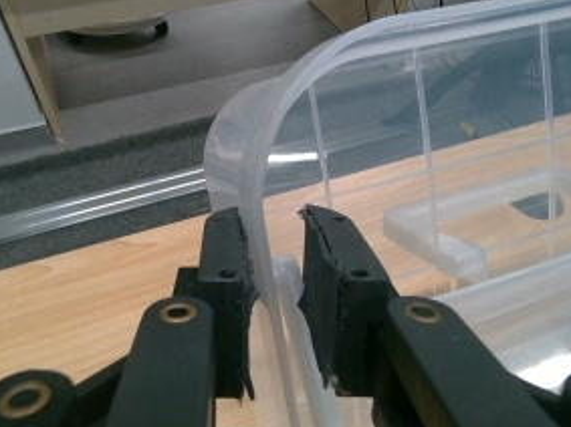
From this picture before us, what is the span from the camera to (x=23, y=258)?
1.009 metres

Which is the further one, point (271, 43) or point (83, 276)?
point (271, 43)

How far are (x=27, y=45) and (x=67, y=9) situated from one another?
0.144 m

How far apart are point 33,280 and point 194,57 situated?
1474 mm

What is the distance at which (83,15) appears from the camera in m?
1.100

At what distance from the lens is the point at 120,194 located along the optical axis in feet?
3.825

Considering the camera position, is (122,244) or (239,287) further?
(122,244)

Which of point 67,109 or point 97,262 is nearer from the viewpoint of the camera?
point 97,262

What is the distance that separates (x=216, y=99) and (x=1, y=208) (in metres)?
0.755

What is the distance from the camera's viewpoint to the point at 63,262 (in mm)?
332

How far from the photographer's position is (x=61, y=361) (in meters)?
0.283

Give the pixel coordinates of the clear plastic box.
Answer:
(408, 109)

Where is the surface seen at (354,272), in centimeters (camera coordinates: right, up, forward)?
(1.2, -1.1, 8.2)

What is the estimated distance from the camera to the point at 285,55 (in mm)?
1680

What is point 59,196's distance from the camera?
1.151m

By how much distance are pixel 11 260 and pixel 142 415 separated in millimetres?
1162

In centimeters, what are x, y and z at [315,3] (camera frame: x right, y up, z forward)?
(12.5, 92.1, 194.8)

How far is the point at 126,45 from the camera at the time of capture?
166.0 centimetres
